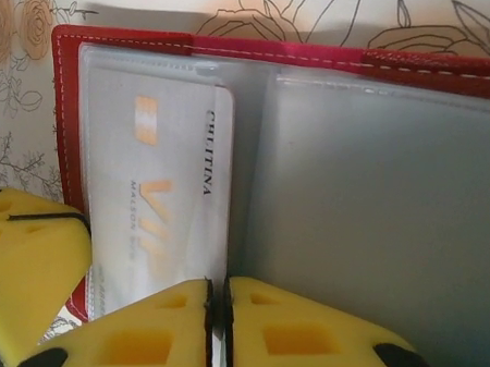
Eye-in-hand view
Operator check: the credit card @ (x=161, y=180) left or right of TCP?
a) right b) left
b)
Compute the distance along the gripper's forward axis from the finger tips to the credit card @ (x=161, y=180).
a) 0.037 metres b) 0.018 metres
b)
